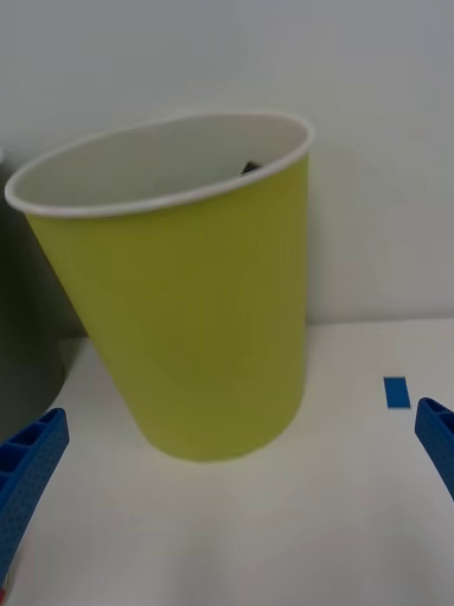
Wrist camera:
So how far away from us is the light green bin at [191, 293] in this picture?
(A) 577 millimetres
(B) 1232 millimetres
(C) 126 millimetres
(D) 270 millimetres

(D)

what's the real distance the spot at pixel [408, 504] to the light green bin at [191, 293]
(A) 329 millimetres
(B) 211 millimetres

(B)

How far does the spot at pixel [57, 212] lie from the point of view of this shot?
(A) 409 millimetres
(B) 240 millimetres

(B)

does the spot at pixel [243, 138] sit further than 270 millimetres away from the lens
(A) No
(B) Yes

(B)

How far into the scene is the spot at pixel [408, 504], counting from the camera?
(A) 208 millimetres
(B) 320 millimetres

(B)

